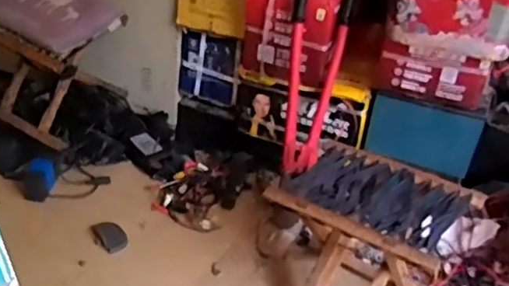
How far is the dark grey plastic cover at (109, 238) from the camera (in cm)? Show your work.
Opposite edges: (93, 237), (128, 237)
Physical span ~ 7.8 cm
Span in pixels = 128 - 93 = 35 px
Focal length ~ 590 px
Depth = focal length * physical span / span in pixels = 590 * 7.8 / 35 = 131.5 cm
